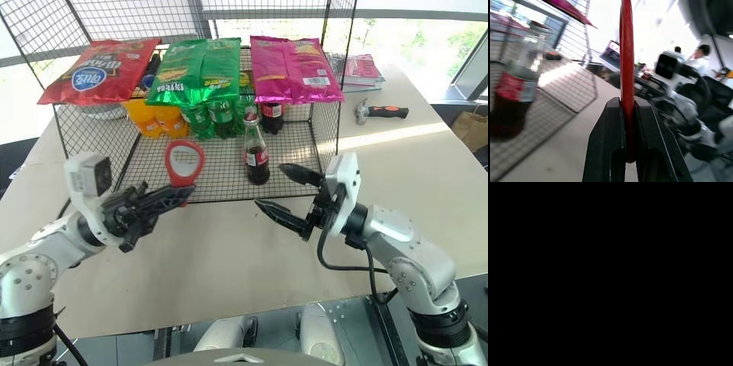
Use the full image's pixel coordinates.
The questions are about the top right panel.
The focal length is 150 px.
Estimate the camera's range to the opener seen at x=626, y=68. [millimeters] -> 75
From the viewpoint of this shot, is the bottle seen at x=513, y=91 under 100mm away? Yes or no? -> no
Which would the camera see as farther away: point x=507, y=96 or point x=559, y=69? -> point x=559, y=69
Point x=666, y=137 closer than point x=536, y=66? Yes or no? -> yes
